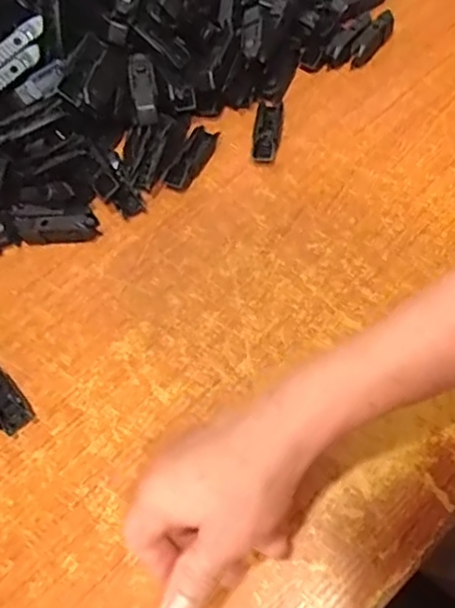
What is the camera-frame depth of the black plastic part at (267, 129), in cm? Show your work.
Opposite edges: (272, 103), (262, 163)
Actual size parallel to the image plane: about 5.3 cm
Apparent size = sqrt((272 - 262)^2 + (163 - 103)^2) = 61 px
Focal length: about 590 px
Depth = focal length * actual size / apparent size = 590 * 5.3 / 61 = 51.3 cm
